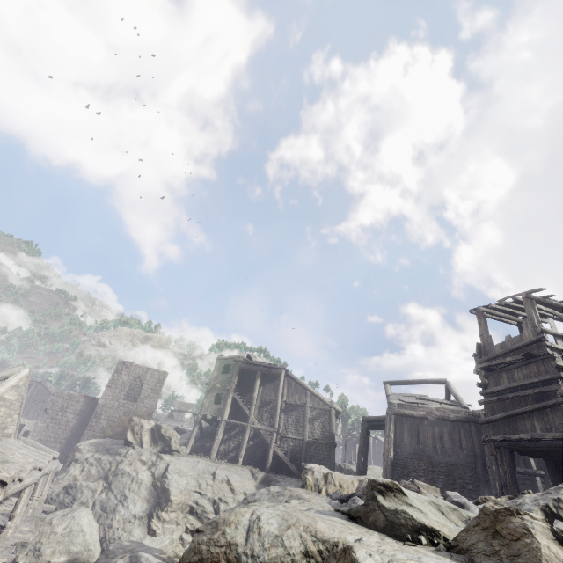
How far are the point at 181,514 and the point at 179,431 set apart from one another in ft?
55.0

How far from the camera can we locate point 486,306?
46.4ft

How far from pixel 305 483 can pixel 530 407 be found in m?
8.86

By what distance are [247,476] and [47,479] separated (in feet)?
41.4

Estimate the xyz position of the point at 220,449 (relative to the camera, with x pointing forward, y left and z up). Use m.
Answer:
(25.56, 5.55, -15.22)

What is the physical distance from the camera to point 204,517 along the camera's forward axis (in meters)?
16.9

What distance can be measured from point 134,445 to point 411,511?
72.3 feet

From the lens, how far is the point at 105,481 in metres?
18.3

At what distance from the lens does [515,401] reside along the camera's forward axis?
11289mm

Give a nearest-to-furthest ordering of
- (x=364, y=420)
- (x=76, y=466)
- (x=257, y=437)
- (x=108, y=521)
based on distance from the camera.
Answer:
(x=108, y=521), (x=76, y=466), (x=364, y=420), (x=257, y=437)

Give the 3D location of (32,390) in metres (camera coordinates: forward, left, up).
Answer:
(48.31, 42.80, -18.65)

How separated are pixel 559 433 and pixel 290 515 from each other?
10.7m

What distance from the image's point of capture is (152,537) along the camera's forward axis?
1556cm

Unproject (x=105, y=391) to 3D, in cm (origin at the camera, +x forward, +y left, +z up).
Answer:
(3272, 2050, -1283)

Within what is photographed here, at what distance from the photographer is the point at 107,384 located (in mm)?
33062

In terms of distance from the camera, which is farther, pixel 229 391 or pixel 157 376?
pixel 157 376

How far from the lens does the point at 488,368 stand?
12500mm

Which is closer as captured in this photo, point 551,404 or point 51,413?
point 551,404

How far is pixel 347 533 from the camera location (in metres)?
3.54

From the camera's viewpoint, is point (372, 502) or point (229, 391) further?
point (229, 391)

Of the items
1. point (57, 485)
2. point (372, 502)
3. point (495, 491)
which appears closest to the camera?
point (372, 502)

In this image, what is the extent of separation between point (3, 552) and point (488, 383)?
20.5 m

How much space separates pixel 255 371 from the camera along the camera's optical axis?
2745 centimetres
